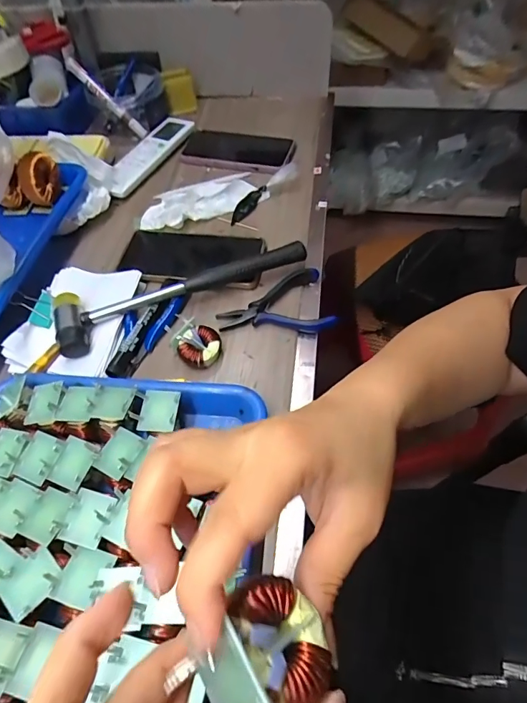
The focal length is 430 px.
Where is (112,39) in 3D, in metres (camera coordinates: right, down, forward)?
(-0.255, -0.526, 0.719)

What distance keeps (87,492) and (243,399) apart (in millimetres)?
138

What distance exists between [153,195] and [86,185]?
8.3cm

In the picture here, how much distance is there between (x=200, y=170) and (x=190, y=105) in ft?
0.55

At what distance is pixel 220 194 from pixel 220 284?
6.57 inches

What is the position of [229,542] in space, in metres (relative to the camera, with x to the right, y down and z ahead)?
(-0.011, 0.061, 0.137)

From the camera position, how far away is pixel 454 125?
152.3 centimetres

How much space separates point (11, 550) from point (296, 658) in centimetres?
23.5

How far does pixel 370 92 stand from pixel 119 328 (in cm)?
113.1

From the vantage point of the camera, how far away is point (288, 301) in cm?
45.7

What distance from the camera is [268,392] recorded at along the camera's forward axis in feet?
1.31

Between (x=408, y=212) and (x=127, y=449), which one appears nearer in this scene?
(x=127, y=449)

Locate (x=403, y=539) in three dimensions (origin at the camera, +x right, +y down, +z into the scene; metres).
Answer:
(0.139, 0.186, 0.423)

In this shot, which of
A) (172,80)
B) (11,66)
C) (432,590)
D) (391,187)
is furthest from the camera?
(391,187)

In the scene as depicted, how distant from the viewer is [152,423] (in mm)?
340

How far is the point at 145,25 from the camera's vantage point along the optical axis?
2.386ft

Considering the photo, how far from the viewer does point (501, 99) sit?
1.20 meters

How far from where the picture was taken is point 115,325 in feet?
1.43

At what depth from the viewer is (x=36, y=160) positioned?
1.583 ft

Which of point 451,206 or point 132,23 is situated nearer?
point 132,23

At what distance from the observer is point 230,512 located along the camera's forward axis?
14.2cm

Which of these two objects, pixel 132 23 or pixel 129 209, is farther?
pixel 132 23

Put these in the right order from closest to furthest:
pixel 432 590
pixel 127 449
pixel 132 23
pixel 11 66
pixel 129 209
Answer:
pixel 127 449, pixel 432 590, pixel 11 66, pixel 129 209, pixel 132 23
